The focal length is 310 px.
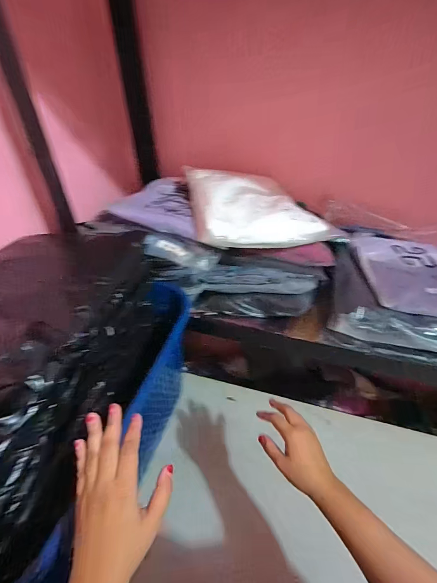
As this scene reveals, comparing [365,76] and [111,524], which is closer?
[111,524]

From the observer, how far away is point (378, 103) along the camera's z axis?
1173 millimetres

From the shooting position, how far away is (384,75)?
1.125m

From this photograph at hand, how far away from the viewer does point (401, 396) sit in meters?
1.165

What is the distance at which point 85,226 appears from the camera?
0.738 metres

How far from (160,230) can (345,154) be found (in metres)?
1.085

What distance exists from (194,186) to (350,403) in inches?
39.16

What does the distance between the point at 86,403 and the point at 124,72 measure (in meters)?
0.818

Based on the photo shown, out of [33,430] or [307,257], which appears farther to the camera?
[307,257]

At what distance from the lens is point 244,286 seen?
0.731 m

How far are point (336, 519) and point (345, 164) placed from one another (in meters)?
1.378

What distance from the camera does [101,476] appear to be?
1.092 ft

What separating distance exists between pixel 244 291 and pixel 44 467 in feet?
1.626

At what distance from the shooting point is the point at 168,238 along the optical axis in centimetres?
68.3

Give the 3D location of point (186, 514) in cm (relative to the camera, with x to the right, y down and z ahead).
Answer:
(-6.2, 42.6, 59.2)

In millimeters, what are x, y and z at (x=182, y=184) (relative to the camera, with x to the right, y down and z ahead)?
(-97, -290, 840)

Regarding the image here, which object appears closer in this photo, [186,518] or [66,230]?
[186,518]

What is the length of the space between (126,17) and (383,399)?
1.430 meters

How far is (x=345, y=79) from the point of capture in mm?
1209

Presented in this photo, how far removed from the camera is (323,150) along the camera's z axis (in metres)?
1.452

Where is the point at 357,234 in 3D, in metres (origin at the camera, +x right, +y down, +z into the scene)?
(0.360, -0.147, 0.801)

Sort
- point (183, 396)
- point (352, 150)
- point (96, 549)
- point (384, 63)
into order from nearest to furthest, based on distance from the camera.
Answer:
1. point (96, 549)
2. point (183, 396)
3. point (384, 63)
4. point (352, 150)

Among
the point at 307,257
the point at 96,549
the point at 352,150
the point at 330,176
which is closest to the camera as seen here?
the point at 96,549
